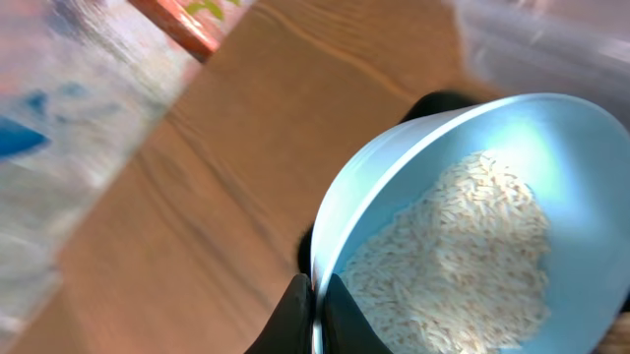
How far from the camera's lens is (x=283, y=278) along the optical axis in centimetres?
29.9

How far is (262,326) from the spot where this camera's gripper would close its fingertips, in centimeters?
22.9

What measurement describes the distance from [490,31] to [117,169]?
1.584 feet

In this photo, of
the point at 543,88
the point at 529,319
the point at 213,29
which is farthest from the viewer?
the point at 213,29

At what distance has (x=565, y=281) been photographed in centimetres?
14.4

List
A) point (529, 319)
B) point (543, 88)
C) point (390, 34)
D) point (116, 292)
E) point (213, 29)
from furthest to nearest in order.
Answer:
1. point (213, 29)
2. point (116, 292)
3. point (390, 34)
4. point (543, 88)
5. point (529, 319)

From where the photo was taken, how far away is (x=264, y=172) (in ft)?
1.12

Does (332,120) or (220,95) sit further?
(220,95)

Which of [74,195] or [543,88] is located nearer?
[543,88]

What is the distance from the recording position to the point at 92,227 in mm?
434

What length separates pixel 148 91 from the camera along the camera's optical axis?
426 millimetres

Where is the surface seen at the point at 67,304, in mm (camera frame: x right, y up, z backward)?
(-325, -165, -410)

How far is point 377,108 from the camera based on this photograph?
0.31 metres

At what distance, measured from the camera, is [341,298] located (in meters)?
0.07

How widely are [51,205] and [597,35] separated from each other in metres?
0.63

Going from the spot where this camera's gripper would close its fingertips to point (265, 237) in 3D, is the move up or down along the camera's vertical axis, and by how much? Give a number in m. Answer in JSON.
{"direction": "down", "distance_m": 0.026}

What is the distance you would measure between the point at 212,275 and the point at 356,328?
30.3 cm

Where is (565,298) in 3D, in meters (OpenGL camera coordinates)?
(0.112, -0.055, -0.143)

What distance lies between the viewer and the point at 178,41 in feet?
1.36

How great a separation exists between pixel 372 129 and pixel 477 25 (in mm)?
134

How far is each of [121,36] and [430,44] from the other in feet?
1.13

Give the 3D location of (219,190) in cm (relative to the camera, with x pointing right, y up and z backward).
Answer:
(-11.1, -1.4, -36.1)

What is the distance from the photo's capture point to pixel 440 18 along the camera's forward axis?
0.31 metres

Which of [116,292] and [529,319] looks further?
[116,292]

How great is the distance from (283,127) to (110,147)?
0.858ft

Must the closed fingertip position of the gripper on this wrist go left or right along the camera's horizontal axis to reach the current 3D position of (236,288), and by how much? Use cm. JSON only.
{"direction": "left", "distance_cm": 7.9}

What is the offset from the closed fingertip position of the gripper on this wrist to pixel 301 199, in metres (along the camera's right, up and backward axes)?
(-0.015, 0.013, -0.220)
